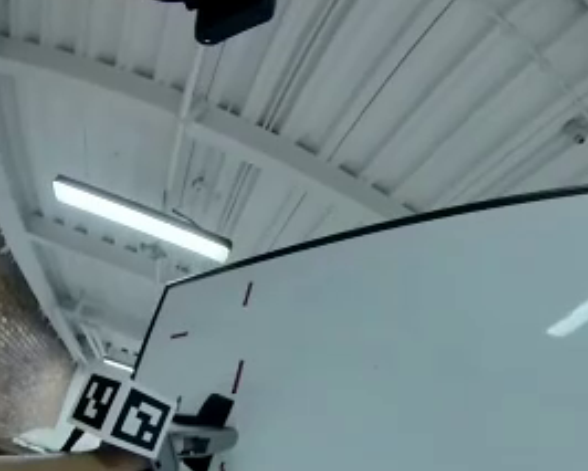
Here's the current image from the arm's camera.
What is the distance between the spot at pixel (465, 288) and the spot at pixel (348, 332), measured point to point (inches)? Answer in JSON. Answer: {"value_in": 7.6}
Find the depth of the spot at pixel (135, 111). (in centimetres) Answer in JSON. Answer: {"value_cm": 176.1}
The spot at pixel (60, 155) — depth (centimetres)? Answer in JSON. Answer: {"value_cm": 233.0}
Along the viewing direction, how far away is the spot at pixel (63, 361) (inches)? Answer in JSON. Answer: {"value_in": 166.5}
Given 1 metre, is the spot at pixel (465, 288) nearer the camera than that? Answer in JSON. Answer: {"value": true}
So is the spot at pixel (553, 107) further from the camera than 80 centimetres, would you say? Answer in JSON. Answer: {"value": true}
